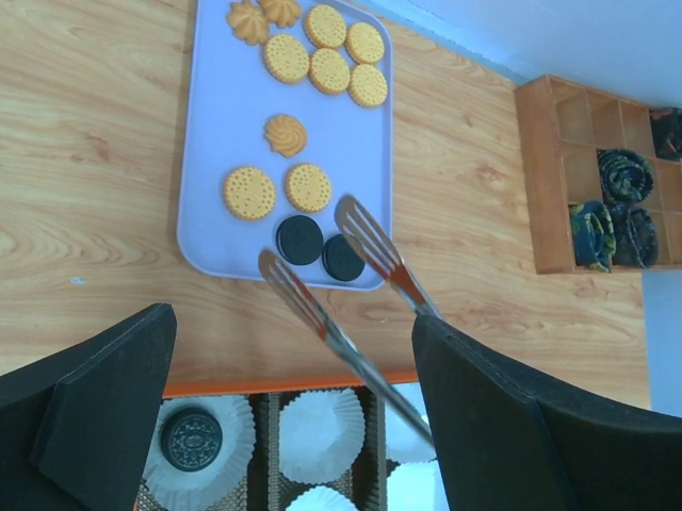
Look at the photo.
Q: Which side of the photo is the lavender tray seen at (238,96) on, right or left?
A: left
Q: If the lavender tray seen at (238,96) were pushed directly toward the centre of the photo, which way would it move in the image, left or right?
A: right
